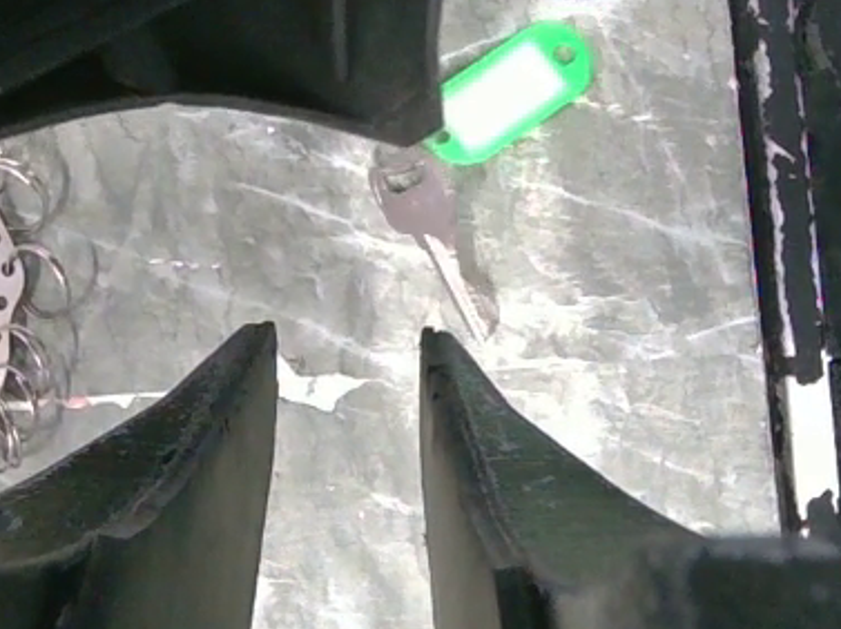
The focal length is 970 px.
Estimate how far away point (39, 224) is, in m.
0.27
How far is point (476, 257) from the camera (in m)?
0.25
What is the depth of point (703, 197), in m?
0.24
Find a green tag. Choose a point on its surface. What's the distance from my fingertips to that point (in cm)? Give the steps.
Where the fingertips would meet: pixel (346, 344), depth ≈ 14.9 cm
Green tag: pixel (529, 79), depth ≈ 24.5 cm
Forward = object depth - fingertip depth = 24.5 - 14.9 = 9.6 cm
Right of the fingertips ≈ 4.3 cm
Down from the fingertips ≈ -5.6 cm
Distance = sqrt(forward^2 + right^2 + down^2) = sqrt(9.6^2 + 4.3^2 + (-5.6)^2) = 11.9 cm
